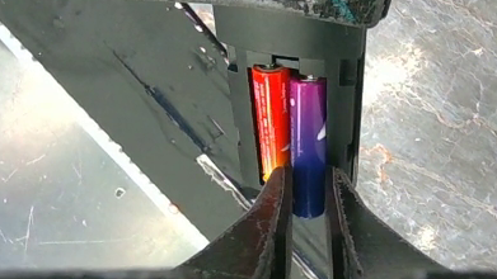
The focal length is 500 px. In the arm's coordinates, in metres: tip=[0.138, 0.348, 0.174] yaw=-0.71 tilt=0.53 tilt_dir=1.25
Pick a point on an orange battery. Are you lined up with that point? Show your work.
Orange battery: at (271, 80)
Where the gripper would land: (308, 174)
Gap right in the image ≈ -0.007 m
Gap up in the image ≈ 0.032 m
Image right, in the arm's axes = (cos(yaw), sin(yaw)) = (cos(-0.71), sin(-0.71)) = (0.758, -0.652)
Image up, in the arm's axes = (-sin(yaw), cos(yaw)) = (0.652, 0.758)
Move = gap right × image right + gap up × image up = -0.007 × (0.758, -0.652) + 0.032 × (0.652, 0.758) = (0.016, 0.029) m
Goal = tip + move = (0.138, 0.348) + (0.016, 0.029) = (0.154, 0.377) m
Distance to move = √(0.016² + 0.029²) = 0.033 m
Lined up (within 0.02 m)? 0.033 ≥ 0.02, so no
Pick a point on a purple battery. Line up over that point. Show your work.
Purple battery: at (308, 93)
Where the gripper would land: (308, 174)
Gap right in the image ≈ 0.002 m
Gap up in the image ≈ 0.030 m
Image right, in the arm's axes = (cos(yaw), sin(yaw)) = (cos(-0.71), sin(-0.71)) = (0.758, -0.652)
Image up, in the arm's axes = (-sin(yaw), cos(yaw)) = (0.652, 0.758)
Move = gap right × image right + gap up × image up = 0.002 × (0.758, -0.652) + 0.030 × (0.652, 0.758) = (0.021, 0.021) m
Goal = tip + move = (0.138, 0.348) + (0.021, 0.021) = (0.159, 0.369) m
Distance to move = √(0.021² + 0.021²) = 0.030 m
Lined up already (within 0.02 m)? 0.030 ≥ 0.02, so no
